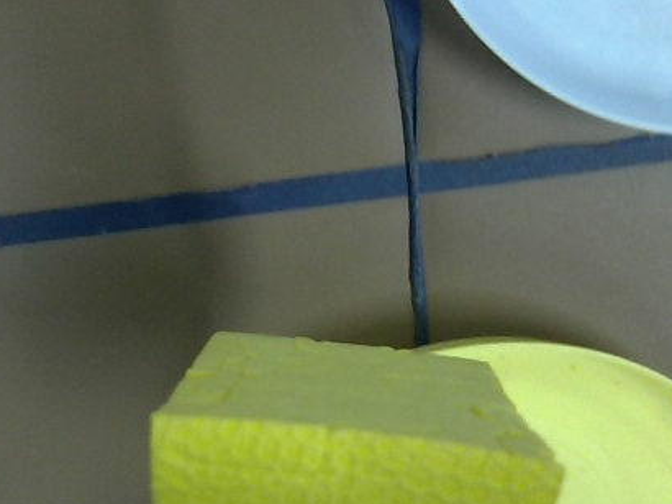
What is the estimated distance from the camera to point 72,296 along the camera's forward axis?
241 millimetres

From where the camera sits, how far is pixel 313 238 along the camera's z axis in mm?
240

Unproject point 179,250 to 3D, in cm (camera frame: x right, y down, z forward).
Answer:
(-5.0, -0.1, 23.8)

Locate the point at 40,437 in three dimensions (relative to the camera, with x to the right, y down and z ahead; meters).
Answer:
(-0.103, 0.065, 0.258)

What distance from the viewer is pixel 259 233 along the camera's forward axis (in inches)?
9.37

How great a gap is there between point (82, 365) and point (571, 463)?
17.0 cm

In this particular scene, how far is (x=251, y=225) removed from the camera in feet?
0.78

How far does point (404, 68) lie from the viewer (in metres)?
0.22

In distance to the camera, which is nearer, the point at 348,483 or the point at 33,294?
the point at 348,483

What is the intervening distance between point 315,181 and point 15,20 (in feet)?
0.33

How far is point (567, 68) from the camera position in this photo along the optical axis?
21.5cm

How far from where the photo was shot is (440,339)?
0.834 feet

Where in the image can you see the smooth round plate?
[640, 488]

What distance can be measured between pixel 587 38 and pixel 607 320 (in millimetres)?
92

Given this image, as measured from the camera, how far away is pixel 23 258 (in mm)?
236

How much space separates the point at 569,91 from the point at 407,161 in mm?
50

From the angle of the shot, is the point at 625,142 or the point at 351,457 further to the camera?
the point at 625,142

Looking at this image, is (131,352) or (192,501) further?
(131,352)
